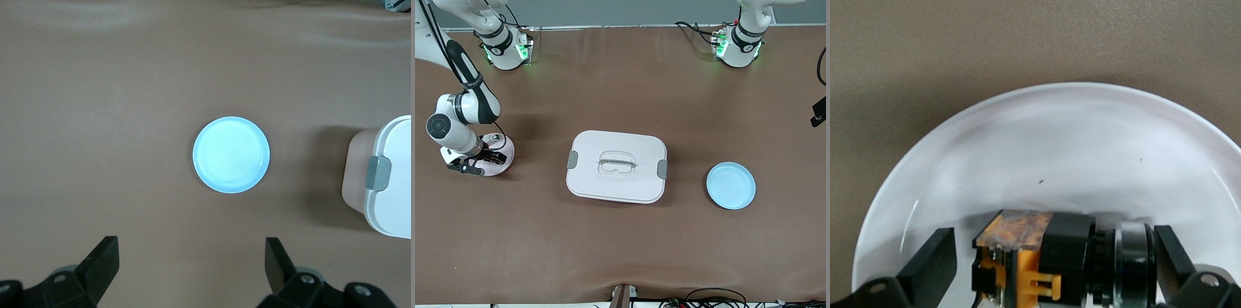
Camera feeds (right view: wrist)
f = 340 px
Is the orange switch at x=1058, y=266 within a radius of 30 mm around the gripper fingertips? no
